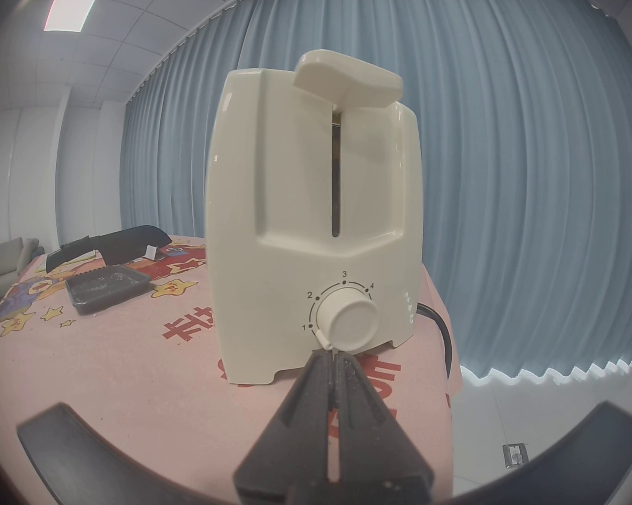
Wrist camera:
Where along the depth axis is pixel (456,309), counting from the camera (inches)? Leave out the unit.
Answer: 30.5
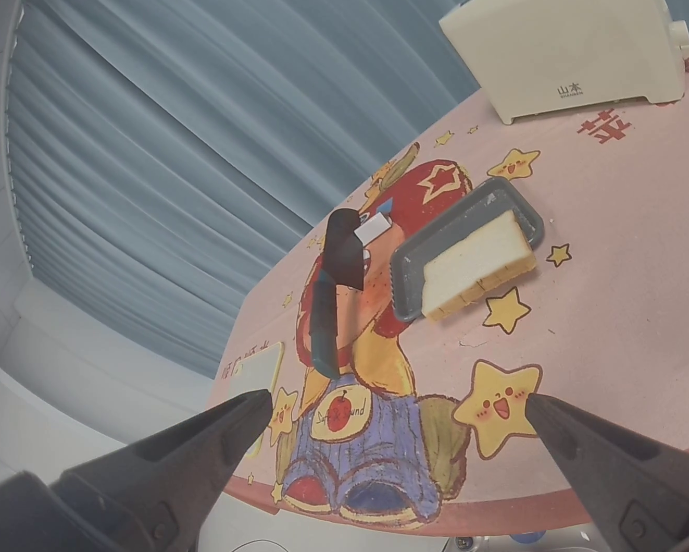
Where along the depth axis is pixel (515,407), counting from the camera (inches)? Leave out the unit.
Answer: 5.3
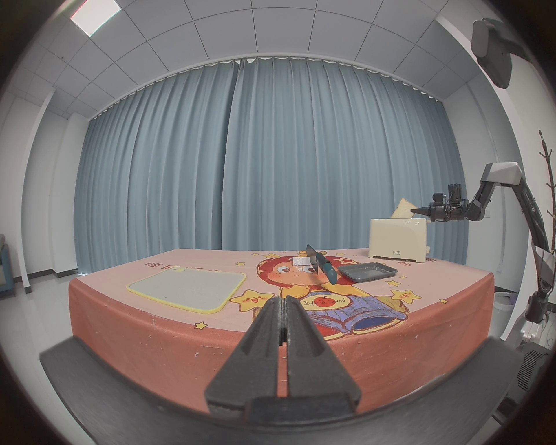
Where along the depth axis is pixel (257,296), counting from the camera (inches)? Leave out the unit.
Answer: 11.1
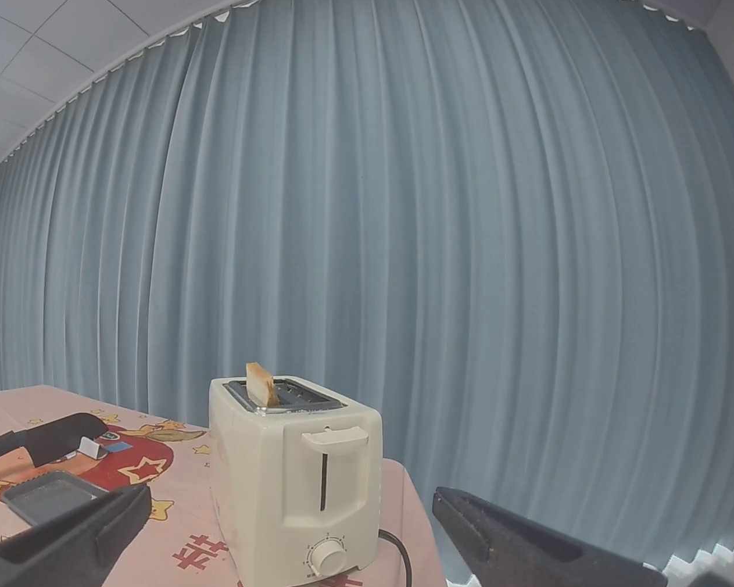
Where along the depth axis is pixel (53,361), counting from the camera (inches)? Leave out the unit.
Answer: 49.2
